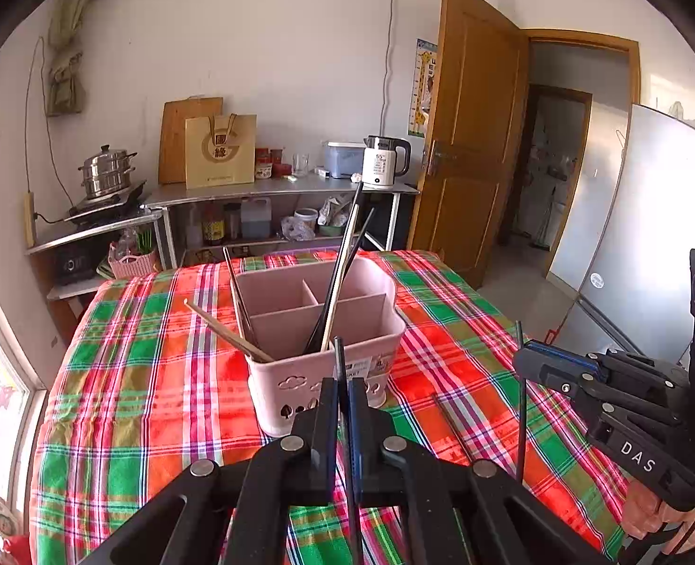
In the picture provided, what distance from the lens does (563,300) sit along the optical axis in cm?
218.5

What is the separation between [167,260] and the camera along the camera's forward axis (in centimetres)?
103.8

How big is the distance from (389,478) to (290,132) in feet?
5.257

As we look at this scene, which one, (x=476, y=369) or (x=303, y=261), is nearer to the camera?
(x=476, y=369)

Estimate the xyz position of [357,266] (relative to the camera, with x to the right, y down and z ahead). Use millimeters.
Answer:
(11, -18, 317)

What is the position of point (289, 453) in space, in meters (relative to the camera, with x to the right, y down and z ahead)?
(-0.016, 0.047, 0.070)

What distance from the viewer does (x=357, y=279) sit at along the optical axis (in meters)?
0.320

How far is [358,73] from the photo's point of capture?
1324 millimetres

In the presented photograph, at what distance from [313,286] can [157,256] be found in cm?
103.4

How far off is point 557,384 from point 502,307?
2114 millimetres

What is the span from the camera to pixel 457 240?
1.661 meters

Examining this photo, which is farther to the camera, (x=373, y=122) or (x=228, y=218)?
(x=373, y=122)

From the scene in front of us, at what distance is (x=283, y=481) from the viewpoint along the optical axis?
61 millimetres

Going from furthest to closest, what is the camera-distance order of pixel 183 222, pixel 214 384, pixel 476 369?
1. pixel 183 222
2. pixel 476 369
3. pixel 214 384

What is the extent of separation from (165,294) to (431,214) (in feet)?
4.297

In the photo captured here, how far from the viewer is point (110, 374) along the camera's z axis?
0.921ft

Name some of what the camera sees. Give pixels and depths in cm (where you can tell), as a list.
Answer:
- wooden door [471,132]: 129.0 cm
- pink divided utensil caddy [330,358]
- tablecloth [127,406]: 24.8 cm
- steamer pot [108,169]
- metal shelf [283,188]: 112.5 cm

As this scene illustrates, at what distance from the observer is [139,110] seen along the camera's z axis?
39.00 inches
